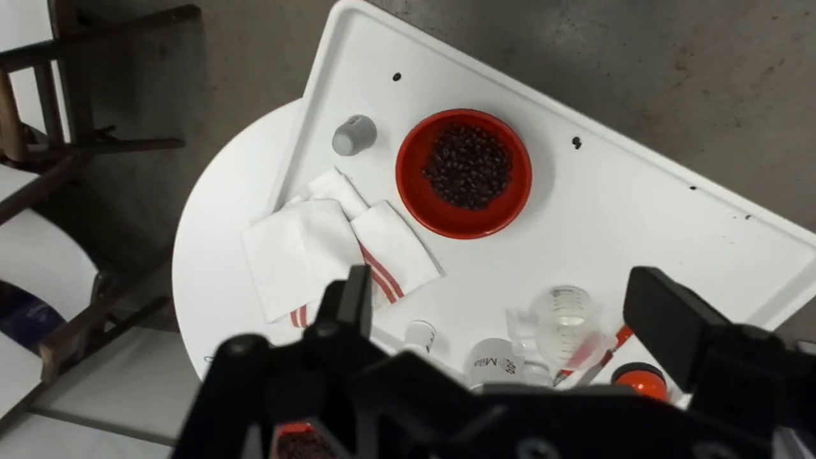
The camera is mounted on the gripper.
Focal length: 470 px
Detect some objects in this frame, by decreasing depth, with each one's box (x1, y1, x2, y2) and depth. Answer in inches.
1. wooden chair: [0, 165, 171, 433]; 55.6 in
2. wooden chair: [0, 0, 201, 224]; 40.7 in
3. small white cup: [403, 320, 436, 355]; 28.8 in
4. clear plastic measuring cup: [507, 286, 615, 370]; 26.6 in
5. small white cup: [464, 338, 525, 390]; 26.0 in
6. white striped towel: [244, 168, 441, 344]; 25.4 in
7. orange bottle: [611, 362, 669, 402]; 25.1 in
8. red bowl: [396, 109, 532, 239]; 23.8 in
9. black bean: [422, 124, 513, 211]; 23.4 in
10. white tray: [270, 0, 816, 370]; 23.1 in

